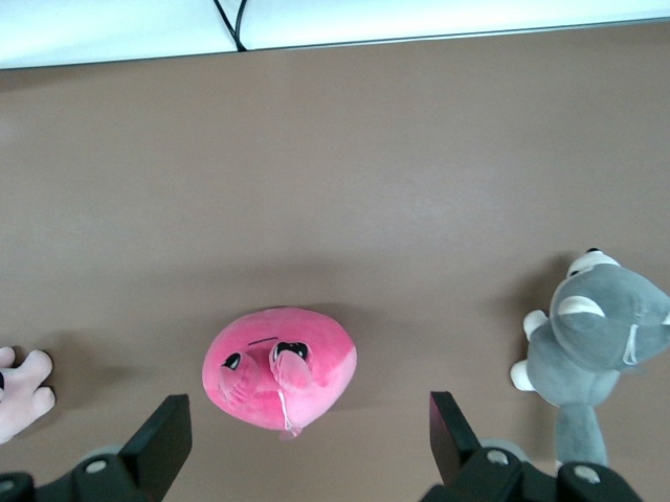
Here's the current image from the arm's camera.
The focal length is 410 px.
Question: How far forward of the tool tip is the pink toy located at [280, 365], along the tool axis?
Answer: 0.227 meters

Question: does the tool need to go right to center on the pink toy located at [280, 365]
(yes/no)
Answer: No

